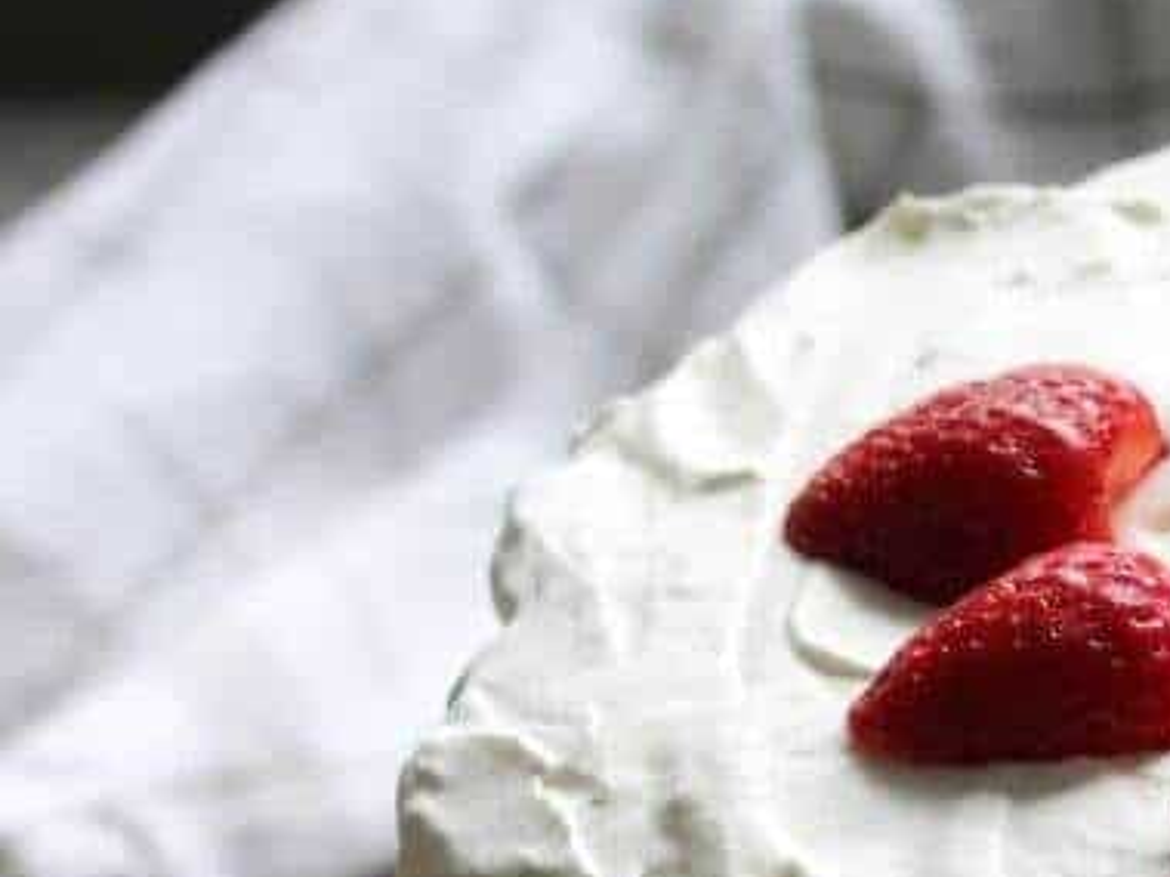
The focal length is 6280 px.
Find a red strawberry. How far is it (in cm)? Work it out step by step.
Position in the image: (980, 480)
Edges: (791, 545), (1153, 418)
Span in the image = √((1153 − 791)² + (545 − 418)²) = 384 px
Real span ≈ 3.9 cm
Distance from the camera = focal length × real span ÷ span in the image = 6280 × 3.9 ÷ 384 = 63.8 cm
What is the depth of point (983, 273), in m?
0.708
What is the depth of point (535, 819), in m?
0.615
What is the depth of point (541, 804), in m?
0.617
